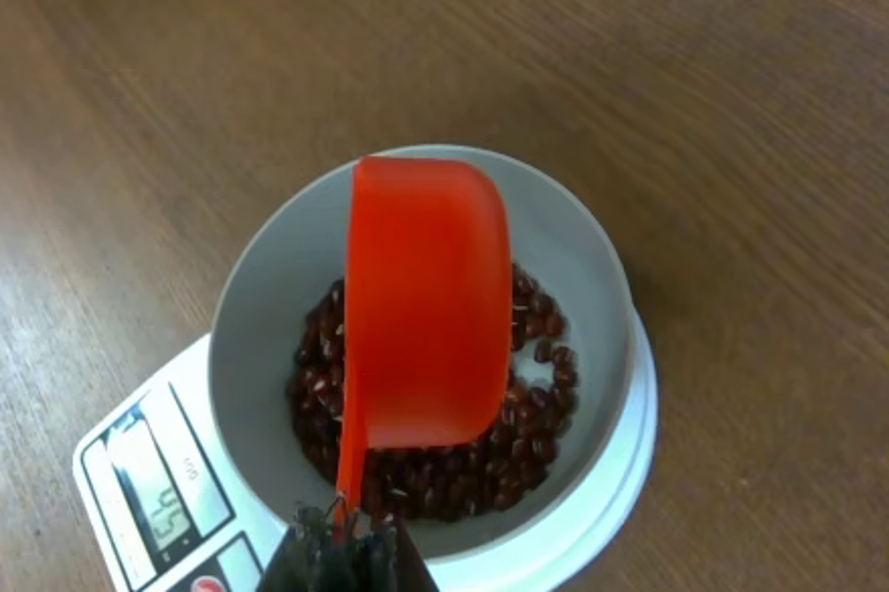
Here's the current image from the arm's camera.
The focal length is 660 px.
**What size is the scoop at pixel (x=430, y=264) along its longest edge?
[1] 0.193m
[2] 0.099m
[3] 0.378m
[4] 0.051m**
[4] 0.051m

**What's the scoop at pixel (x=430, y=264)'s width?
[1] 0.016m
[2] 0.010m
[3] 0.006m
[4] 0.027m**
[4] 0.027m

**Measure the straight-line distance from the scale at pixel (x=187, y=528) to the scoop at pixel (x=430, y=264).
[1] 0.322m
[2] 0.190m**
[2] 0.190m

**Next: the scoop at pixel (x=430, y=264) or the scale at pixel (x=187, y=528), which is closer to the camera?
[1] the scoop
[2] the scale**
[1] the scoop

